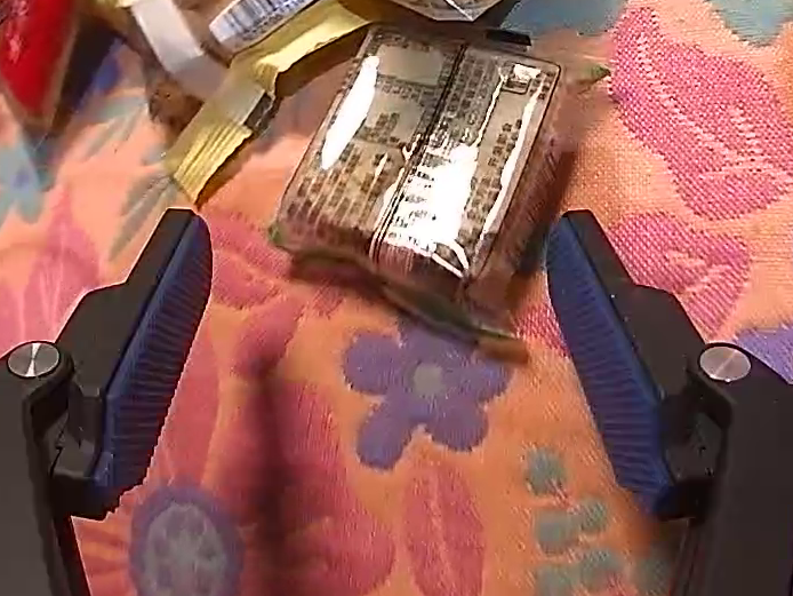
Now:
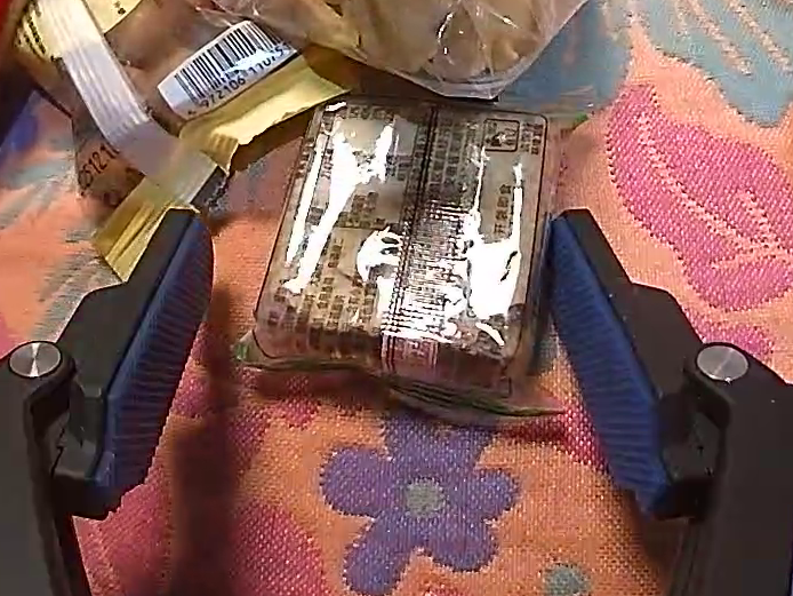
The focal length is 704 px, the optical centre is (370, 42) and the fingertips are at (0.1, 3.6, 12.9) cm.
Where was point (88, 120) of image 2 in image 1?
[153, 58]
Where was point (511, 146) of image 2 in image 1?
[523, 90]
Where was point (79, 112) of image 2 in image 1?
[147, 52]
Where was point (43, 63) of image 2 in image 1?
[117, 13]
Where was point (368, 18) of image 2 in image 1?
out of view
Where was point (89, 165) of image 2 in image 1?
[156, 96]
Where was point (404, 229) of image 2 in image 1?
[413, 147]
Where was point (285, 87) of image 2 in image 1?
[318, 21]
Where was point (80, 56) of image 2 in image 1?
[146, 4]
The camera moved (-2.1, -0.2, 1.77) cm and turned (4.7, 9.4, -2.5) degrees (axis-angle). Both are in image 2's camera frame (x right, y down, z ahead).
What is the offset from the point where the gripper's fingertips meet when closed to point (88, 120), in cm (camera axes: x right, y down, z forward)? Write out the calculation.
Match in image 1: (153, 58)
Lens distortion: too large to triangulate
Depth ≈ 13.2 cm
Right of the camera ≈ -5.6 cm
Down from the camera ≈ 1.6 cm
Offset = (right, down, depth) - fingertips = (-5.6, 1.6, 13.2) - (0.1, 3.6, 12.9) = (-5.7, -2.0, 0.3) cm
Between the fingers? no
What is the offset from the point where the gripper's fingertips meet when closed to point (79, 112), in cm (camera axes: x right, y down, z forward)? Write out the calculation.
Match in image 1: (147, 52)
Lens distortion: too large to triangulate
Depth ≈ 13.5 cm
Right of the camera ≈ -6.0 cm
Down from the camera ≈ 1.4 cm
Offset = (right, down, depth) - fingertips = (-6.0, 1.4, 13.5) - (0.1, 3.6, 12.9) = (-6.1, -2.2, 0.6) cm
Between the fingers? no
